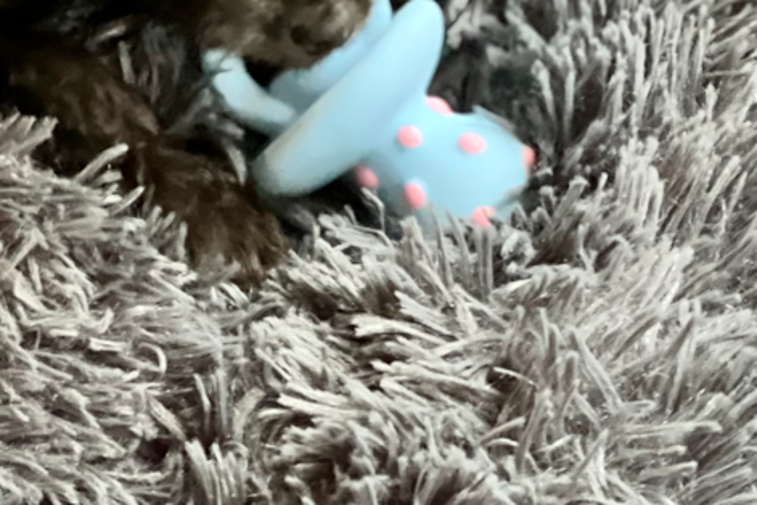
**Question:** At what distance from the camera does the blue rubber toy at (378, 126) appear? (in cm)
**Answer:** 47.5

